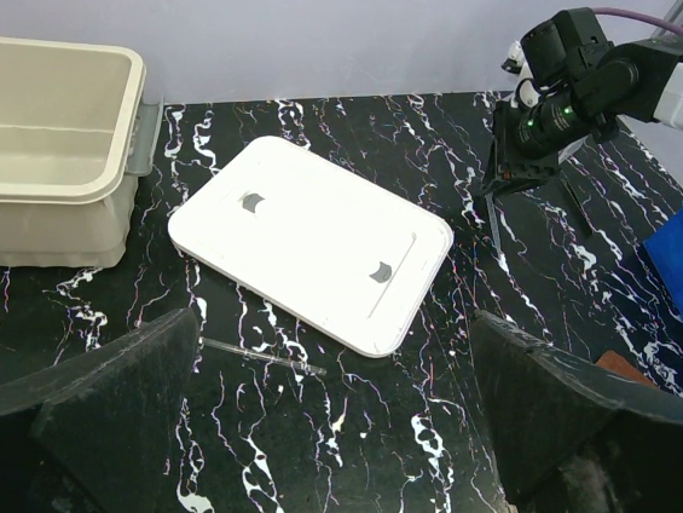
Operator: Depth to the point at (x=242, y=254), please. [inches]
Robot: approximately 21.0 inches
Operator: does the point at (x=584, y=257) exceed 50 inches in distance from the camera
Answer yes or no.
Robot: no
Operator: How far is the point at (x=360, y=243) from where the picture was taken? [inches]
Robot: approximately 22.6 inches
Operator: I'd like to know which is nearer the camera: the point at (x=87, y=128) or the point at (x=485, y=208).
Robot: the point at (x=87, y=128)
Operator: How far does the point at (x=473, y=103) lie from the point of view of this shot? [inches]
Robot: approximately 31.3 inches
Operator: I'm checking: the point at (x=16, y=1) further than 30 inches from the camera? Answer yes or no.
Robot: no
